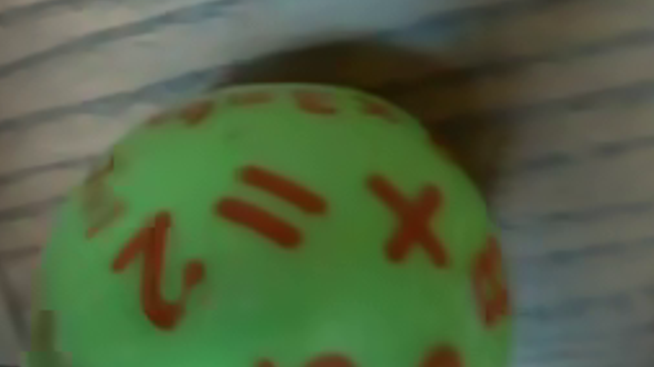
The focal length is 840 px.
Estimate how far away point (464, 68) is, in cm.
14.4
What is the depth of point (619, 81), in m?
0.141
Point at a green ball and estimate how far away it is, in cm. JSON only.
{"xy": [270, 326], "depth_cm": 8.9}
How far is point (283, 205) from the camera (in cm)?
9.5
